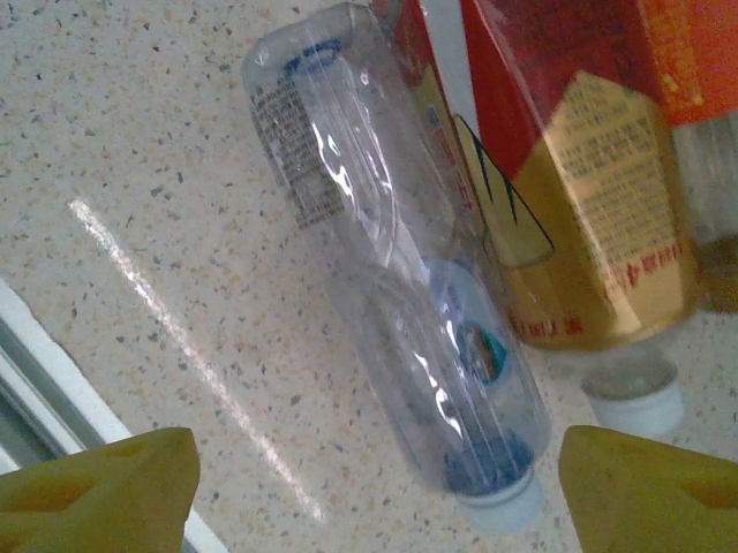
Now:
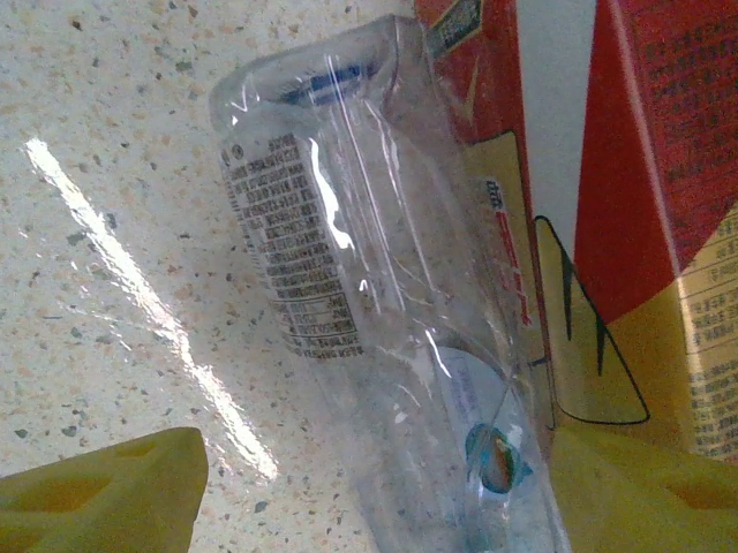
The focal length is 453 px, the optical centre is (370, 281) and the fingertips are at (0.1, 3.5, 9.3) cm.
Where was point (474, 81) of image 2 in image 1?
[408, 37]
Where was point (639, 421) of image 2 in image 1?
[548, 254]
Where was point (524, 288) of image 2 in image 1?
[462, 179]
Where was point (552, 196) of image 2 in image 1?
[458, 95]
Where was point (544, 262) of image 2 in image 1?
[465, 148]
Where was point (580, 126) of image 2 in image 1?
[462, 42]
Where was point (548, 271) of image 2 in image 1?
[469, 154]
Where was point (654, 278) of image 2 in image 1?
[530, 138]
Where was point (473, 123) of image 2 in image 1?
[413, 69]
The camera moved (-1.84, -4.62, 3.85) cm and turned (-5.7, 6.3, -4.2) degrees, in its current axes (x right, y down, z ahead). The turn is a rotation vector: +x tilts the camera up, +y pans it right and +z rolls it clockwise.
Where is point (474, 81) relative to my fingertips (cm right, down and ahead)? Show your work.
In image 1: (408, 37)
Lens distortion: small
Corrected for the turn = (408, 37) rotated by (5.7, -6.3, 4.2) degrees = (379, -21)
Disparity in y = -21 - 81 = -102 px
Pixels from centre = -21 - 281 = -302 px
Depth = (focal length · move down - pixels from centre · move ahead) / disparity = (453 · (-4.62) - (-302) · 3.85) / (-102) = (-2092.86 - (-1162.7)) / (-102) = -930.16 / (-102) = 9.1 cm
Right of the camera = (x - centre x) · depth / focal length = (474 - 370) · 9.1 / 453 = 2.1 cm
Down from the camera = (y - centre y) · depth / focal length = (81 - 281) · 9.1 / 453 = -4.0 cm
Offset = (right, down, depth) - fingertips = (2.1, -4.0, 9.1) - (0.1, 3.5, 9.3) = (2.0, -7.5, -0.2) cm
Between the fingers? no
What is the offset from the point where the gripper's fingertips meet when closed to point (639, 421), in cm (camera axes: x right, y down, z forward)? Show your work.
In image 1: (548, 254)
Lens distortion: small
Corrected for the turn = (548, 254) rotated by (5.7, -6.3, 4.2) degrees = (497, 221)
Disparity in y = 221 - 421 = -200 px
Pixels from centre = 221 - 281 = -60 px
Depth = (focal length · move down - pixels from centre · move ahead) / disparity = (453 · (-4.62) - (-60) · 3.85) / (-200) = (-2092.86 - (-231)) / (-200) = -1861.86 / (-200) = 9.3 cm
Right of the camera = (x - centre x) · depth / focal length = (639 - 370) · 9.3 / 453 = 5.5 cm
Down from the camera = (y - centre y) · depth / focal length = (421 - 281) · 9.3 / 453 = 2.9 cm
Offset = (right, down, depth) - fingertips = (5.5, 2.9, 9.3) - (0.1, 3.5, 9.3) = (5.4, -0.6, 0.0) cm
Between the fingers? no
